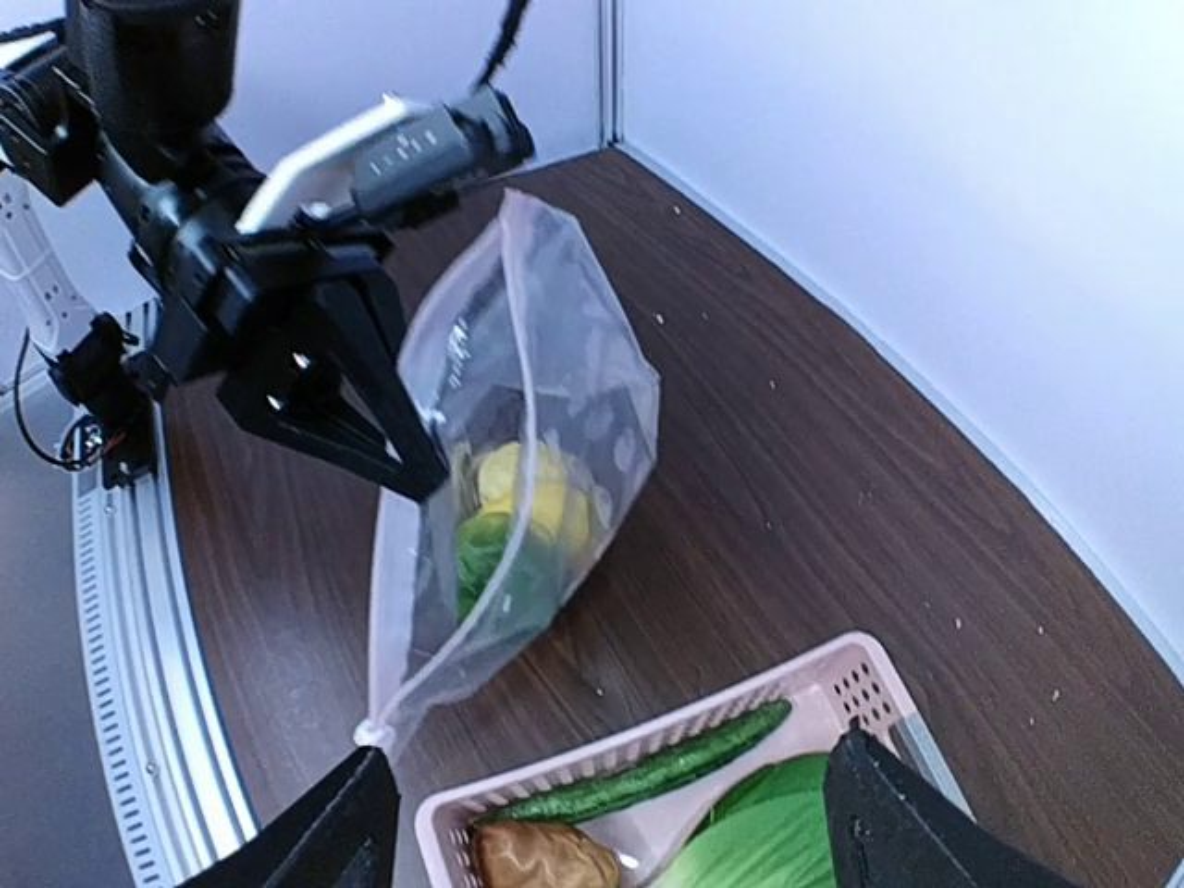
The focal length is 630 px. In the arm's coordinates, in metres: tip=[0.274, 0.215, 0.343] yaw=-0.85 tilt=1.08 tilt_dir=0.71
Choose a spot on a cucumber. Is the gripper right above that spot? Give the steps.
Cucumber: pixel (598, 796)
Spot straight below the gripper: (604, 839)
Offset right in the picture ≈ -0.004 m
Offset up in the picture ≈ 0.027 m
Picture right, in the arm's axes = (cos(yaw), sin(yaw)) = (cos(-0.85), sin(-0.85)) = (0.660, -0.751)
Picture up, in the arm's axes = (-sin(yaw), cos(yaw)) = (0.751, 0.660)
Move = offset right × picture right + offset up × picture up = -0.004 × (0.660, -0.751) + 0.027 × (0.751, 0.660) = (0.018, 0.021) m
Goal = tip + move = (0.274, 0.215) + (0.018, 0.021) = (0.292, 0.236) m
Length of the move = √(0.018² + 0.021²) = 0.028 m
Lined up (within 0.02 m)? 0.028 ≥ 0.02, so no
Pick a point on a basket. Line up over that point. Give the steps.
Basket: pixel (844, 679)
Spot straight below the gripper: (604, 839)
Offset right in the picture ≈ 0.163 m
Offset up in the picture ≈ 0.094 m
Picture right, in the arm's axes = (cos(yaw), sin(yaw)) = (cos(-0.85), sin(-0.85)) = (0.660, -0.751)
Picture up, in the arm's axes = (-sin(yaw), cos(yaw)) = (0.751, 0.660)
Move = offset right × picture right + offset up × picture up = 0.163 × (0.660, -0.751) + 0.094 × (0.751, 0.660) = (0.178, -0.060) m
Goal = tip + move = (0.274, 0.215) + (0.178, -0.060) = (0.452, 0.155) m
Length of the move = √(0.178² + (-0.060)²) = 0.188 m
Already lined up (within 0.02 m)? 0.188 ≥ 0.02, so no
